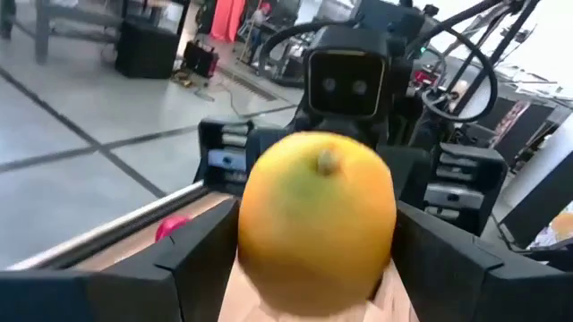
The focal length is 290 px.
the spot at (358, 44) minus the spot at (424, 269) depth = 8.1 cm
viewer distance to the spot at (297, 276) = 8.4 cm
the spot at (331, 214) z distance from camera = 8.1 cm
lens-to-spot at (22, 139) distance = 180.9 cm
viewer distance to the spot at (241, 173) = 20.4 cm
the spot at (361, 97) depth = 17.3 cm
